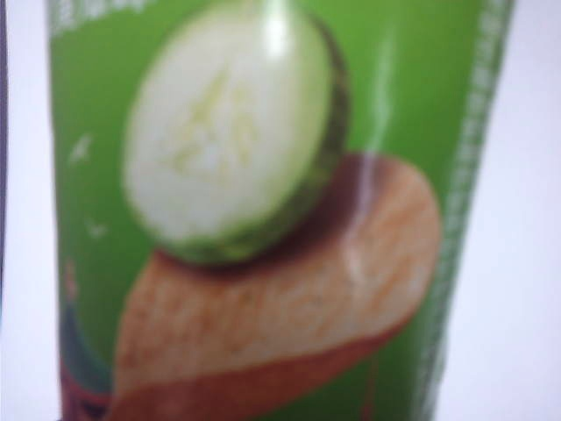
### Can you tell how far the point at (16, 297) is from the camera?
28.6 centimeters

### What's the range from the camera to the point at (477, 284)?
25.4 centimeters

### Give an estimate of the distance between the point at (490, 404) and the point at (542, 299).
7.4 centimeters

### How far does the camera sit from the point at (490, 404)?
25.1 centimeters

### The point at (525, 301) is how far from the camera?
25.0 centimeters

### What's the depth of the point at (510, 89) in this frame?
25.3 centimeters

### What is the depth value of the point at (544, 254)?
24.8 centimeters

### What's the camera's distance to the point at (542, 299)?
24.9 centimeters

